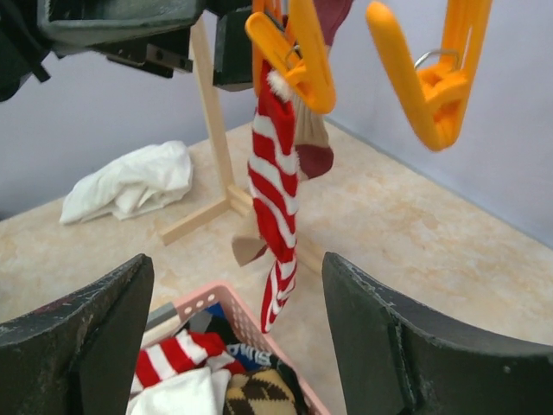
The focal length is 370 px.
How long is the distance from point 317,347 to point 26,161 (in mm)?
645

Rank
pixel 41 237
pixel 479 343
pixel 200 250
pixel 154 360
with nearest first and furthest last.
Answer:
1. pixel 479 343
2. pixel 154 360
3. pixel 200 250
4. pixel 41 237

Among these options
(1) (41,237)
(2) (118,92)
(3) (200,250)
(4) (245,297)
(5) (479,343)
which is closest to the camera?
(5) (479,343)

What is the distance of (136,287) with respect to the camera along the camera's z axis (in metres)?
0.121

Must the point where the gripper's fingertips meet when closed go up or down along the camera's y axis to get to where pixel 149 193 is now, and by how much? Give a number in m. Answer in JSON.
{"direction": "up", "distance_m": 0.046}

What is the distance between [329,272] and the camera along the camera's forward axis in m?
0.141

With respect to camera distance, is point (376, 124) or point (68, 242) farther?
point (376, 124)

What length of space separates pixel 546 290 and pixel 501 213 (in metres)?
0.144

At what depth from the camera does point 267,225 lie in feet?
0.846

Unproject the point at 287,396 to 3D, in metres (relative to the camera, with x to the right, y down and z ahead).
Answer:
(0.008, 0.158, 0.311)

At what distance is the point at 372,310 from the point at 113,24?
0.155 meters

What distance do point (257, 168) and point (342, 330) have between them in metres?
0.134

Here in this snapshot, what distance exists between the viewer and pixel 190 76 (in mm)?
786

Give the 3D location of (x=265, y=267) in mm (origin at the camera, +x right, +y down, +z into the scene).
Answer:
(-17, 87, 541)

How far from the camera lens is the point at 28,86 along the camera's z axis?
2.066ft

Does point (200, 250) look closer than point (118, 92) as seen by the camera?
Yes

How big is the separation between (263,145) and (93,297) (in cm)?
14.5

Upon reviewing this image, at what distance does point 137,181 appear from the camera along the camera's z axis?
62.4 cm

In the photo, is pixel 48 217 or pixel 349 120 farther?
pixel 349 120

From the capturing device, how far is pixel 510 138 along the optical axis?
550 mm

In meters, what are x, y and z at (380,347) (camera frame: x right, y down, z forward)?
(0.025, 0.033, 0.091)

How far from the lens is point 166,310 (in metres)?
0.394

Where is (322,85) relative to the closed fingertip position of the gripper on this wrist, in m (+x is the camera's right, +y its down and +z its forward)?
(0.035, -0.074, 0.016)

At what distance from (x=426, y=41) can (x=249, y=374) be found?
1.832 feet

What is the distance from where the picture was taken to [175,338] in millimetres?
361

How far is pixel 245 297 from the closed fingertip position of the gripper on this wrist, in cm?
37.0

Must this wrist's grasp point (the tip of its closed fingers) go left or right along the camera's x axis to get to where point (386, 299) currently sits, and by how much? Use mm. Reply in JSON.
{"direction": "right", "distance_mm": 44}
